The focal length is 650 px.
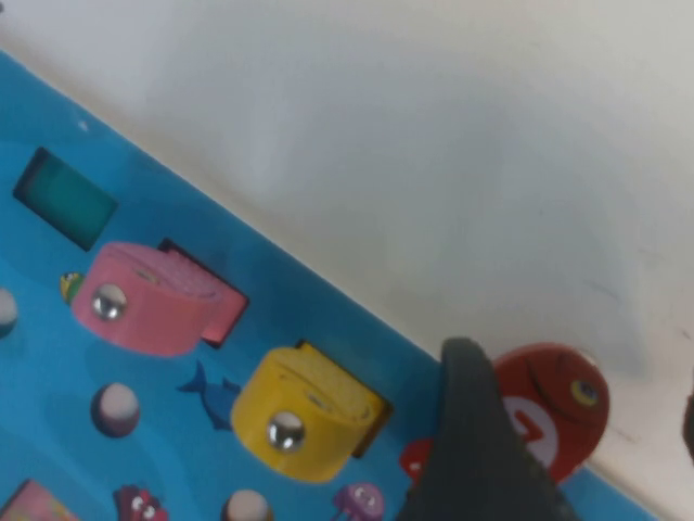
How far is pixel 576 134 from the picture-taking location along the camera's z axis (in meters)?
0.14

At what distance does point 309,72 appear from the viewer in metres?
0.16

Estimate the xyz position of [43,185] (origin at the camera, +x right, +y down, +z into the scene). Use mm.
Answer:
(-73, -21, 165)

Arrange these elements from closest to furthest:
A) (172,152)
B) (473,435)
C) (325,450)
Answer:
(473,435)
(325,450)
(172,152)

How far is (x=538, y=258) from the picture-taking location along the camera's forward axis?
146 mm

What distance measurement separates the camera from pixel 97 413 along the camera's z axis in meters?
0.16

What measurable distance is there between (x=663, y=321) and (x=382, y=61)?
0.280ft

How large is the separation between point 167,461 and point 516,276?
91 mm

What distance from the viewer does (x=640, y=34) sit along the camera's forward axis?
142 millimetres

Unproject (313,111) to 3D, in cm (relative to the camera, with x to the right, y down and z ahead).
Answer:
(-0.6, -3.8, 15.9)

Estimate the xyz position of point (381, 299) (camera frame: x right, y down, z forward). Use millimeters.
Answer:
(10, 7, 153)

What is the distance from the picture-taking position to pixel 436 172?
15.2cm

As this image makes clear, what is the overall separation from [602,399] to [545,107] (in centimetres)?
6.4

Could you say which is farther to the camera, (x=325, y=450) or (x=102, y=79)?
(x=102, y=79)

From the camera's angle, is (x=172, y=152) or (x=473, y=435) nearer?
(x=473, y=435)

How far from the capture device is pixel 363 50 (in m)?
0.16

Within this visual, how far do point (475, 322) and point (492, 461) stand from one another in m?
0.07

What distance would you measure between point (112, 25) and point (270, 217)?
0.07 meters

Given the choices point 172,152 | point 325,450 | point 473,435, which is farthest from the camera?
point 172,152

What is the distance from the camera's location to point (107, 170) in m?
0.16

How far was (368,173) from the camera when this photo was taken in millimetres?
156

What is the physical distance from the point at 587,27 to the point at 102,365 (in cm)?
13.6
